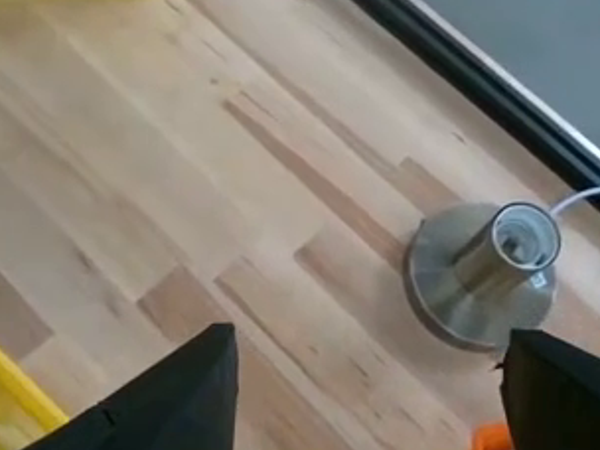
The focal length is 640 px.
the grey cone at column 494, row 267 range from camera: 0.37 meters
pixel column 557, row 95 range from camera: 1.61 meters
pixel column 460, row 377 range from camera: 0.40 meters
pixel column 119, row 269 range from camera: 0.40 meters
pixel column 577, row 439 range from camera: 0.08 meters
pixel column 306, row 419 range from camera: 0.38 meters
